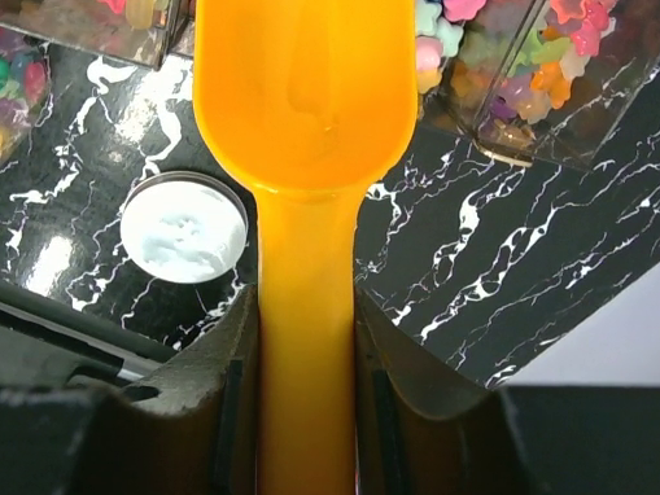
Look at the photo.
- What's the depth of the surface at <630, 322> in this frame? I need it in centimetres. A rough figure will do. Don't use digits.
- Forty-eight centimetres.
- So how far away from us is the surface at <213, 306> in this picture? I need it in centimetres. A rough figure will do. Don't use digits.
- Forty centimetres.
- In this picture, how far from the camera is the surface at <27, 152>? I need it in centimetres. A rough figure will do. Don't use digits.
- Thirty-one centimetres.
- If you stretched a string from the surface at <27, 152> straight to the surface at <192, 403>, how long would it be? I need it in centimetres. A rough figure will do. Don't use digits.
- Thirty centimetres.
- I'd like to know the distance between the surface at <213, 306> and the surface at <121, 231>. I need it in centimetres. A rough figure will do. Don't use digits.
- Nine centimetres.
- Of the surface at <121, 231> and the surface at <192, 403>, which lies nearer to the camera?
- The surface at <192, 403>.
